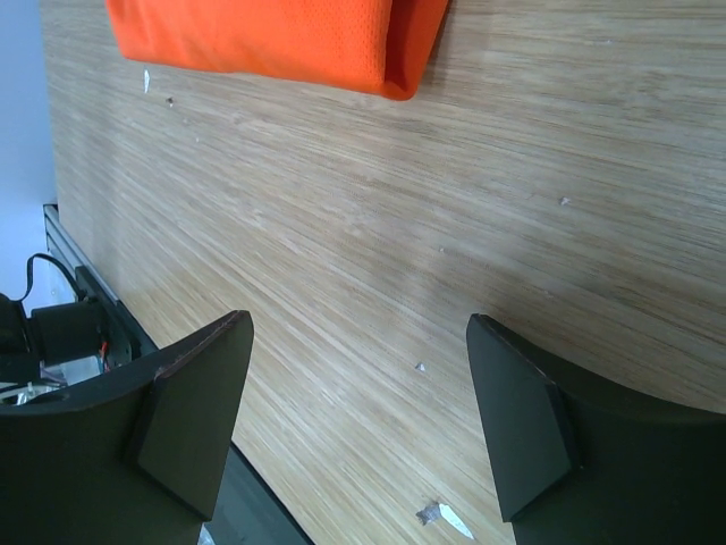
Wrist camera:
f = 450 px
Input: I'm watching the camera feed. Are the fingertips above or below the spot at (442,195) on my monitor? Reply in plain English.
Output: In the picture, the fingertips are below the spot at (442,195).
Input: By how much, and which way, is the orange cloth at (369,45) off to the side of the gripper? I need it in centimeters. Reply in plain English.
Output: 0.4 cm right.
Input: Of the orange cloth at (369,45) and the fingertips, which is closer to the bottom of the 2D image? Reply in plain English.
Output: The fingertips are closer to the bottom edge than the orange cloth at (369,45).
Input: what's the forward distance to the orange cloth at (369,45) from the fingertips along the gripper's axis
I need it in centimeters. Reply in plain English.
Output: Roughly 5.0 cm ahead of the tips.
